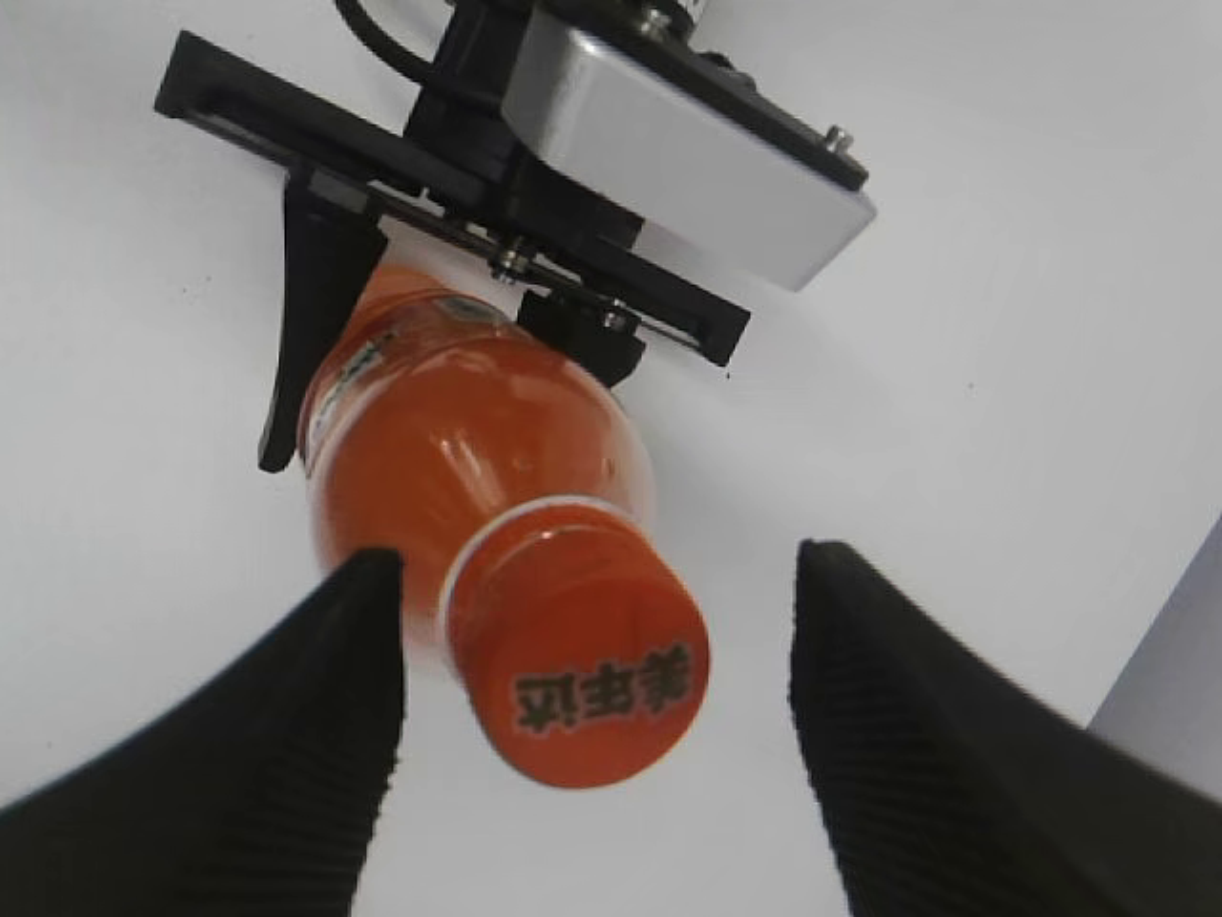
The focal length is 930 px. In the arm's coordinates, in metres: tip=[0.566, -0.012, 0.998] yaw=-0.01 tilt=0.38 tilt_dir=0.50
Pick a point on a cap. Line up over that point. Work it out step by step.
Cap: pixel (594, 690)
Where the gripper would land: (606, 619)
Gap right in the picture ~ -0.006 m
Gap up in the picture ~ -0.003 m
Picture right, in the arm's axes = (cos(yaw), sin(yaw)) = (cos(-0.01), sin(-0.01)) = (1.000, -0.010)
Picture up, in the arm's axes = (-sin(yaw), cos(yaw)) = (0.010, 1.000)
Move = gap right * picture right + gap up * picture up = -0.006 * (1.000, -0.010) + (-0.003) * (0.010, 1.000) = (-0.006, -0.003) m
Target = tip + move = (0.566, -0.012) + (-0.006, -0.003) = (0.560, -0.015) m
Distance to move = sqrt((-0.006)**2 + (-0.003)**2) = 0.007 m
Lined up before moving (within 0.02 m)? 0.007 < 0.02, so yes
